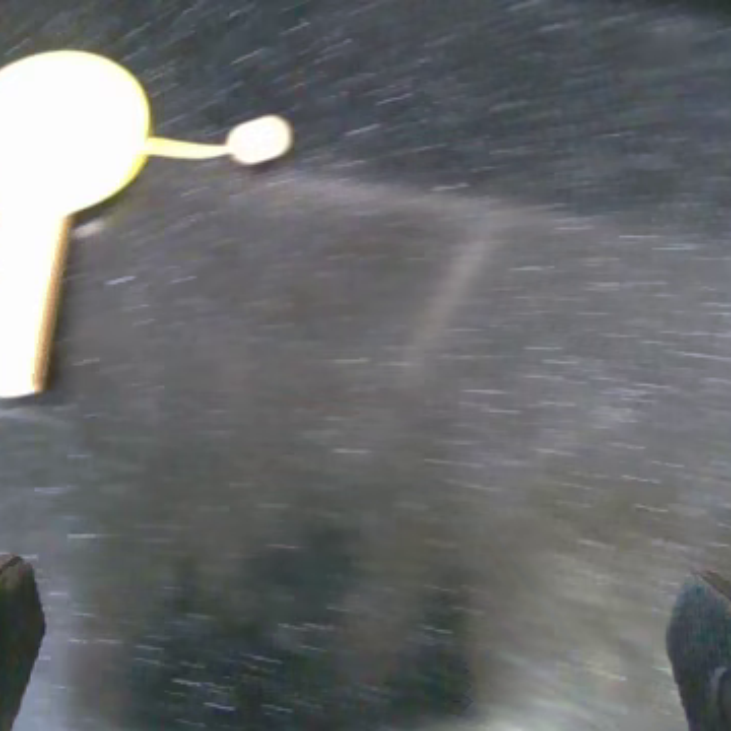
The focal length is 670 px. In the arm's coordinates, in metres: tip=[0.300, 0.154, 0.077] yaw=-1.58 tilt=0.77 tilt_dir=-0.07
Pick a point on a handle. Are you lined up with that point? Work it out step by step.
Handle: pixel (17, 305)
Where the gripper would land, going straight down: (341, 569)
Error right in the image ≈ -0.082 m
Error up in the image ≈ 0.060 m
Image right, in the arm's axes = (cos(yaw), sin(yaw)) = (cos(-1.58), sin(-1.58)) = (-0.009, -1.000)
Image up, in the arm's axes = (-sin(yaw), cos(yaw)) = (1.000, -0.009)
Move = error right × image right + error up × image up = -0.082 × (-0.009, -1.000) + 0.060 × (1.000, -0.009) = (0.061, 0.081) m
Target = tip + move = (0.300, 0.154) + (0.061, 0.081) = (0.361, 0.235) m
Length of the move = √(0.061² + 0.081²) = 0.101 m
Lined up (within 0.02 m)? 0.101 ≥ 0.02, so no
